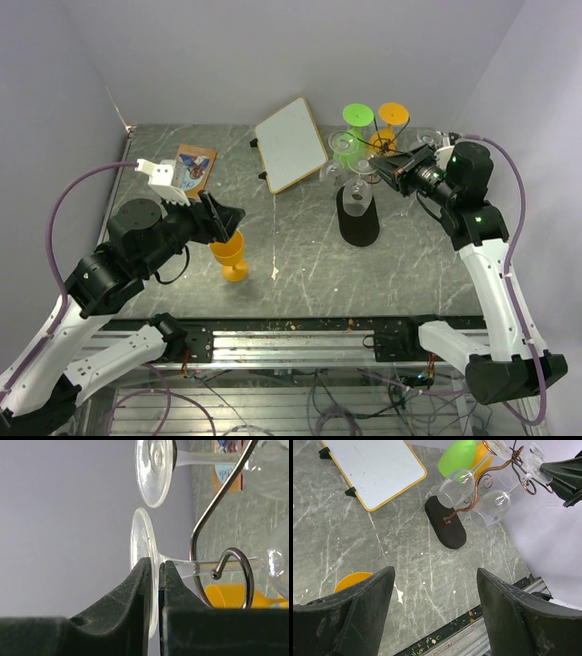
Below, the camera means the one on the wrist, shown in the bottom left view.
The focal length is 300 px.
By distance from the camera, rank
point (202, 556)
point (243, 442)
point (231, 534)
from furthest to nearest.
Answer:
point (202, 556) > point (231, 534) > point (243, 442)

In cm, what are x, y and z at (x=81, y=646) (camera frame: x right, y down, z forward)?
(-0.8, 1.3, 4.0)

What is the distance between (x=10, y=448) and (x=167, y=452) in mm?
783

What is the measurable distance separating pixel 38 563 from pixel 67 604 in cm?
13.5

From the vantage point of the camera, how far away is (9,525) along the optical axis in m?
0.826

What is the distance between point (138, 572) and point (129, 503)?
31.90 inches

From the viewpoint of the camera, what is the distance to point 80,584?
2.838 feet

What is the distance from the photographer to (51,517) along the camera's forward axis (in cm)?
85.5

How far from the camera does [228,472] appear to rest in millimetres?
716

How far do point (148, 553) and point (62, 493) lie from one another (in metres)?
0.766

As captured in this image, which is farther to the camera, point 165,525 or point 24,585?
point 165,525

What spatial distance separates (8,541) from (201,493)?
55.1cm

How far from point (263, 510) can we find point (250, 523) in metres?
0.055

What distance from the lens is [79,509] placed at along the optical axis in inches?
34.51

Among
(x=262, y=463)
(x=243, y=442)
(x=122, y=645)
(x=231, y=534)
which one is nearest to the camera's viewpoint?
(x=122, y=645)

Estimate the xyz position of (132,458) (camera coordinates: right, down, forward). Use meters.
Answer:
(-0.037, -0.280, 0.929)

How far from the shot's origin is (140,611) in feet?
0.277

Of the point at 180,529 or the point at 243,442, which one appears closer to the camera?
the point at 243,442

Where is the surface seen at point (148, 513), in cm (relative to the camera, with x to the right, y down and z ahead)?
(1.4, -10.8, 93.3)

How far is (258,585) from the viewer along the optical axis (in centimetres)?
64.1

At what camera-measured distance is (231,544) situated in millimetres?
735

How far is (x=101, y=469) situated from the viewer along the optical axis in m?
0.900

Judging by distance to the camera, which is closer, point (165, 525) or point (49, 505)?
point (49, 505)
